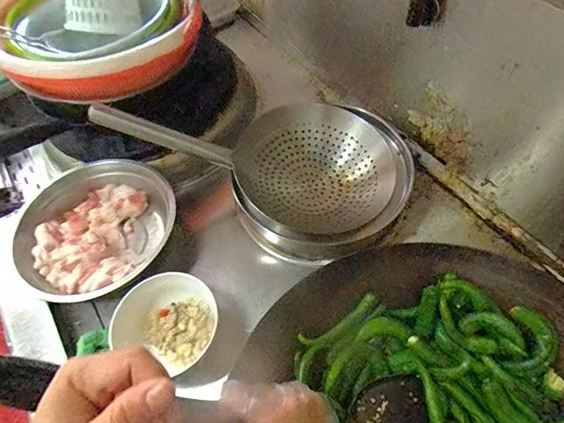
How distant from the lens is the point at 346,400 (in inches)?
17.38

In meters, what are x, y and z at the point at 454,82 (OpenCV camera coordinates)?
(0.260, -0.195, 0.585)

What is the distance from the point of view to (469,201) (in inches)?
26.79

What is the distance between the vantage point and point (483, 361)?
43.9cm

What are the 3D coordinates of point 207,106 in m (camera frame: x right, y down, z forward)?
(-0.153, -0.216, 0.792)

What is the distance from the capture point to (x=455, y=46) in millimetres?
557

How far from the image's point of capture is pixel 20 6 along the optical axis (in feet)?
2.431

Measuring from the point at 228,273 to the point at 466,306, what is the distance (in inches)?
14.75

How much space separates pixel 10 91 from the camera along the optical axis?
91.2 cm

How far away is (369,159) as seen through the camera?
723 mm

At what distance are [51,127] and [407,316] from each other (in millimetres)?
681

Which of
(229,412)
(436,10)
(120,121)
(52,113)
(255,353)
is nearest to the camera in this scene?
(229,412)

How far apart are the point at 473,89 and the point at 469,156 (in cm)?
10.8

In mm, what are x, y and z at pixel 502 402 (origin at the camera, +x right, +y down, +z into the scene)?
(237, 206, 417)

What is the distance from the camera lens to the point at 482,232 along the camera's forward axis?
0.658 meters

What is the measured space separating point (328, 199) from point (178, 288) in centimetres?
31.1

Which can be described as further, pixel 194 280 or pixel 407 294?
pixel 194 280

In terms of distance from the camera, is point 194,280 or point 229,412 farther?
point 194,280

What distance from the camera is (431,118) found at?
2.149ft

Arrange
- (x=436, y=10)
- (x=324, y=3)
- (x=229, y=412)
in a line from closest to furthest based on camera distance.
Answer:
1. (x=229, y=412)
2. (x=436, y=10)
3. (x=324, y=3)

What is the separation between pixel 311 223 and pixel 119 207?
1.201 feet

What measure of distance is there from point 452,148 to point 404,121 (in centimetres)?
10.9

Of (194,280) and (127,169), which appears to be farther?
(127,169)
